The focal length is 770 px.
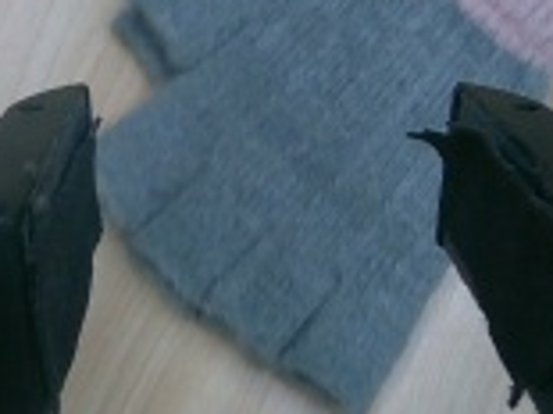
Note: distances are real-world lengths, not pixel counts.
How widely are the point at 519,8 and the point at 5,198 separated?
192mm

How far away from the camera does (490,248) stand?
0.098m

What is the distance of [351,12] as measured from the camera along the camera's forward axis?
0.721ft

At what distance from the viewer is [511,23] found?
0.756 ft

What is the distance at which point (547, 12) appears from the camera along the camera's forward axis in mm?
233

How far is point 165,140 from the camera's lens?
19.9cm

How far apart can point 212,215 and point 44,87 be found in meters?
0.056

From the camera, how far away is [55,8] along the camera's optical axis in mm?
206

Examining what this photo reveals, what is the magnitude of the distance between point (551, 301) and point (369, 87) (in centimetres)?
13.7

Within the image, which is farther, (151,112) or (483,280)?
(151,112)

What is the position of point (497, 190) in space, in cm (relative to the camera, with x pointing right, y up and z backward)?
(2.7, 0.2, -9.6)

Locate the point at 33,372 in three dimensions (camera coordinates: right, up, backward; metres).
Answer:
(-0.026, -0.017, -0.081)

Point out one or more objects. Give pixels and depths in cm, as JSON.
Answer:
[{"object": "glove", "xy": [322, 108], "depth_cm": 21.1}]

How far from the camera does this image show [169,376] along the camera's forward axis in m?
0.191

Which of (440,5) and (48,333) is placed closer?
(48,333)

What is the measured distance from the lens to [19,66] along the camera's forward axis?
0.656 feet

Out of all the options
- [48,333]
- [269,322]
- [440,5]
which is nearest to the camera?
[48,333]
